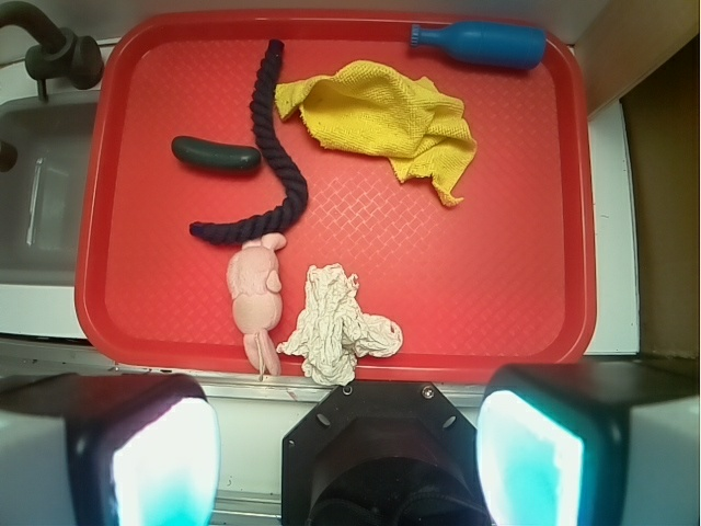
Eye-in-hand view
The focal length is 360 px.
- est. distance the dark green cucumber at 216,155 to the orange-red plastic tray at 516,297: 10.4 inches
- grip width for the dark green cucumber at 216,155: 0.8 inches
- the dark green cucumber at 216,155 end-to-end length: 2.9 inches
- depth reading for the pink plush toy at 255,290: 10.1 inches
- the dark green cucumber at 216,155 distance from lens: 11.0 inches
